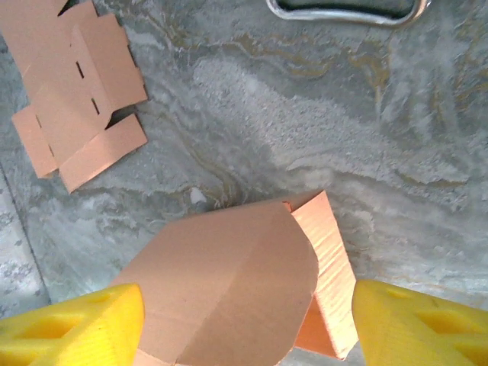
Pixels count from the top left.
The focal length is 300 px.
Operator: What is the lateral distance, with direction, from the gripper tips to the metal handle at (x=303, y=14)? [mm]
Robot: Right by 39 mm
Operator: left/right distance from the fingertips to the paper box at (x=242, y=284)
[mm]
Robot: Left by 2 mm
Operator: How much should the hand move up or down, in its own frame, to line up with the metal handle at (x=303, y=14)? [mm]
Robot: Up by 90 mm
